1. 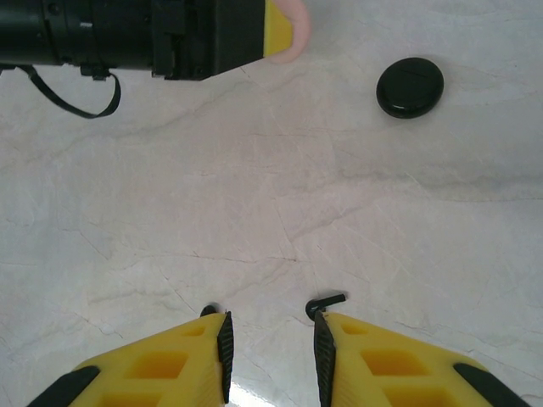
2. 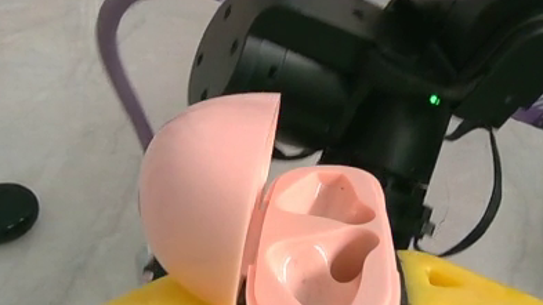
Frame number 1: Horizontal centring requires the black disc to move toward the left.
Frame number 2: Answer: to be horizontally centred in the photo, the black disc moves right.
